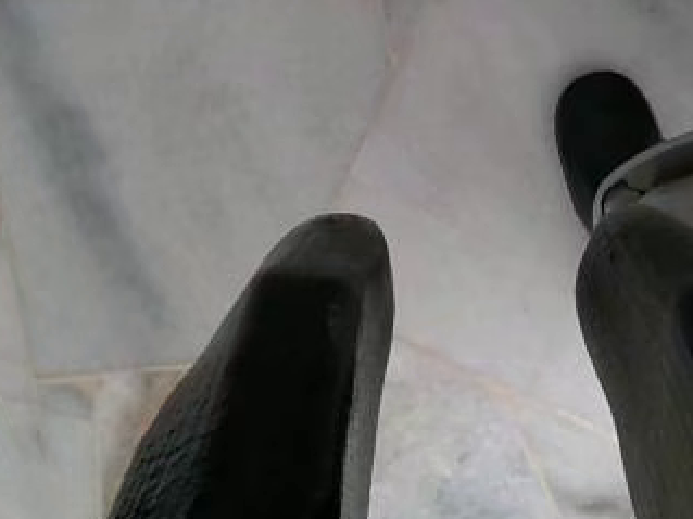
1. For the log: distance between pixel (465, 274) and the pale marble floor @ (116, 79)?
31 centimetres.
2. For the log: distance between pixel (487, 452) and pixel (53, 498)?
37 centimetres.
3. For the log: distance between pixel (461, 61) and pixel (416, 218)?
12 centimetres.
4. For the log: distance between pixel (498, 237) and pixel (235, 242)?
20 centimetres.
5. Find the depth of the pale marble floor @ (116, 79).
69 centimetres.
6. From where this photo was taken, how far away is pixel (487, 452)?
69 centimetres.
